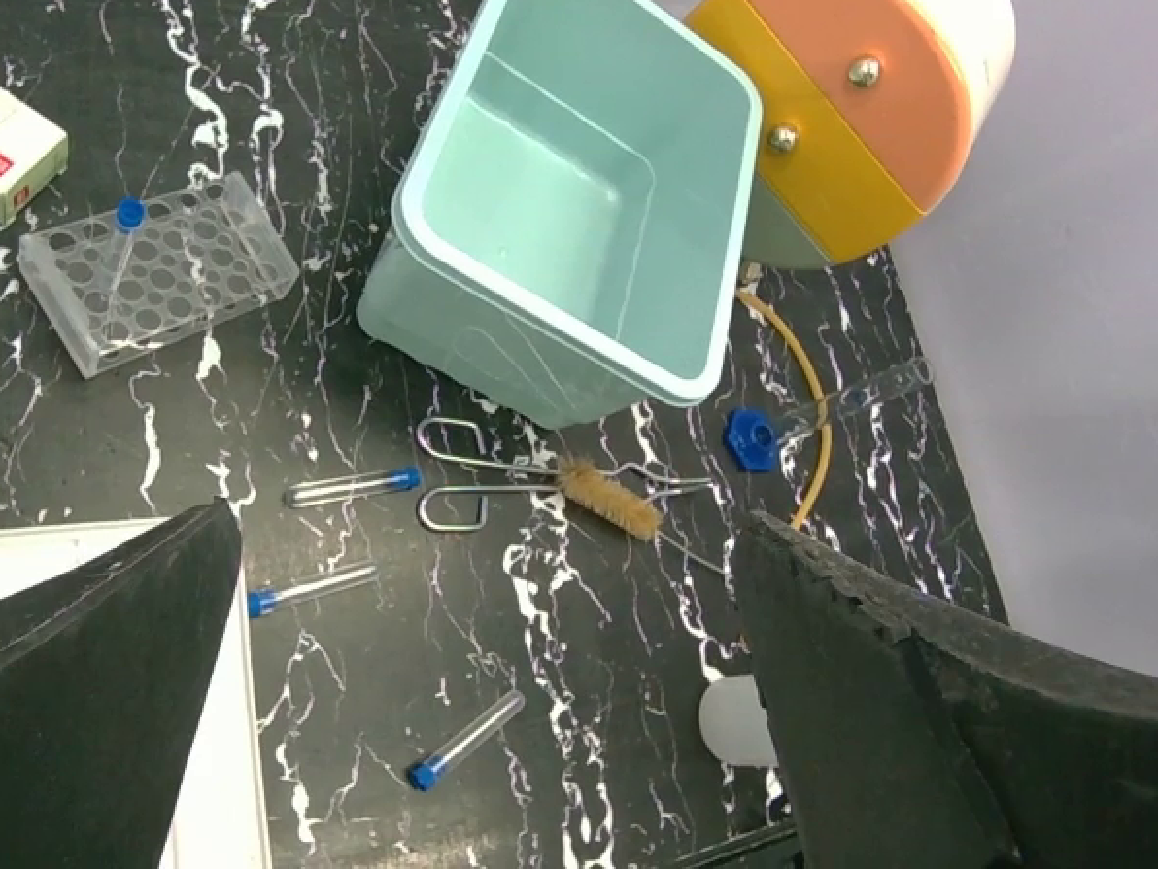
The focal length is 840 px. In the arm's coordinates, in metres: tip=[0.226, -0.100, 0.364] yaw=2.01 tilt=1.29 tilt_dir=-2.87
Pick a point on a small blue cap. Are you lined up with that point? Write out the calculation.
Small blue cap: at (133, 212)
Spot straight below the gripper: (156, 657)
Offset right in the picture ≈ -0.052 m
Offset up in the picture ≈ 0.207 m
Picture right, in the arm's axes = (cos(yaw), sin(yaw)) = (cos(2.01), sin(2.01)) = (-0.425, 0.905)
Picture up, in the arm's axes = (-sin(yaw), cos(yaw)) = (-0.905, -0.425)
Move = offset right × picture right + offset up × picture up = -0.052 × (-0.425, 0.905) + 0.207 × (-0.905, -0.425) = (-0.165, -0.135) m
New position = tip + move = (0.226, -0.100) + (-0.165, -0.135) = (0.061, -0.235) m
Length of the move = √((-0.165)² + (-0.135)²) = 0.213 m
Lined up (within 0.02 m)? 0.213 ≥ 0.02, so no
